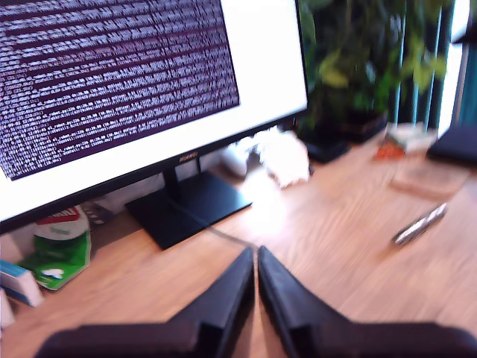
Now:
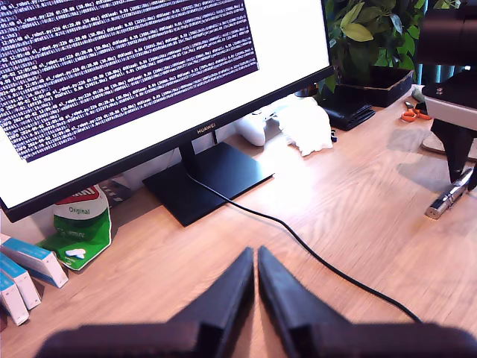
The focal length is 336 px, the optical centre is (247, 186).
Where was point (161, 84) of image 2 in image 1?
[147, 114]
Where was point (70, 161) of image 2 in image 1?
[54, 182]
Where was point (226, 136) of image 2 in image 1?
[210, 166]
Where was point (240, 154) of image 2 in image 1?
[222, 182]
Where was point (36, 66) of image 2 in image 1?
[30, 92]
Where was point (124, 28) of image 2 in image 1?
[116, 62]
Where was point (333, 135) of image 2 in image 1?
[310, 168]
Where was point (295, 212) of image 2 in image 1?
[270, 239]
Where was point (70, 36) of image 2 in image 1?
[64, 67]
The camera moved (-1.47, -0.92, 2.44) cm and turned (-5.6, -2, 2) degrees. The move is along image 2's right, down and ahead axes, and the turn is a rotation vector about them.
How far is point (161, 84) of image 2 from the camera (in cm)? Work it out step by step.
Same point in image 1: (147, 114)
Lens distortion: small
Corrected for the turn = (147, 114) rotated by (5.6, 2, -2) degrees = (154, 83)
Parallax in x = 154 - 161 = -7 px, too small to triangulate
Depth by eye ~ 46.2 cm
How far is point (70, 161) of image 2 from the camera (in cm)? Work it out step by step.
Same point in image 1: (54, 182)
Lens distortion: small
Corrected for the turn = (54, 182) rotated by (5.6, 2, -2) degrees = (68, 156)
Parallax in y = 156 - 161 = -5 px, too small to triangulate
Depth by eye ~ 42.8 cm
